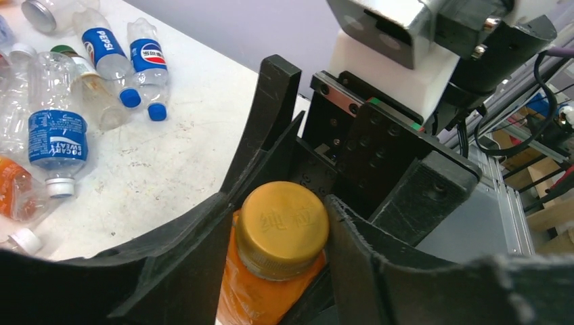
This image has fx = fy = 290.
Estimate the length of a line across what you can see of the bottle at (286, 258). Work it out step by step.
Actual span ≈ 4.6 cm
Opposite edges: (228, 248), (323, 265)
Span in pixels = √((323 - 228)² + (265 - 248)²) = 97 px
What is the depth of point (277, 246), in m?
0.115
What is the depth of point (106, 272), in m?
0.051
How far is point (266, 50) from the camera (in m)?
0.721
